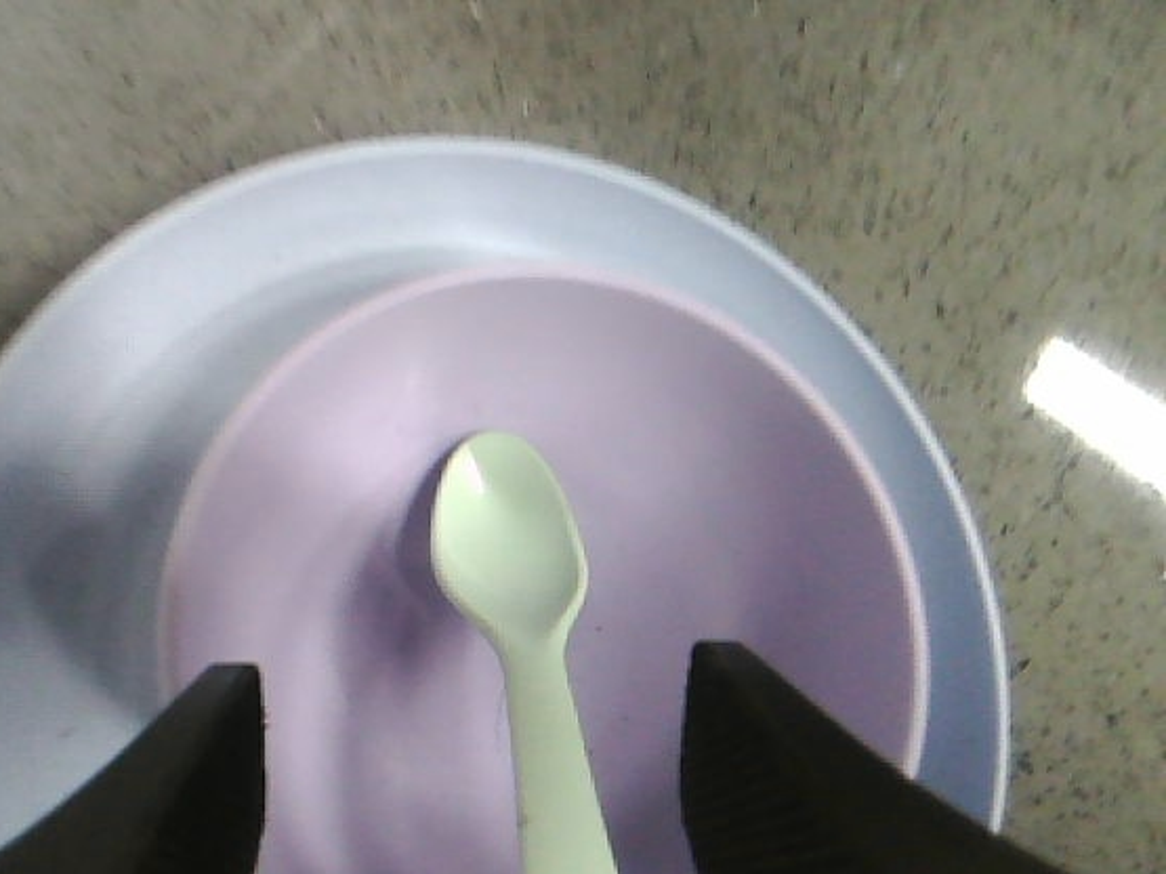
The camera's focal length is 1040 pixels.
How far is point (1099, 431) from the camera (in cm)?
27.6
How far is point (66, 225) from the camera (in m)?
0.258
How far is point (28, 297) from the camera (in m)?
0.251
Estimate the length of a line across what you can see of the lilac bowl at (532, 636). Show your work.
Actual span ≈ 13.3 cm
Opposite edges: (162, 640), (925, 632)
Apparent span = √((925 − 162)² + (640 − 632)²) = 763 px
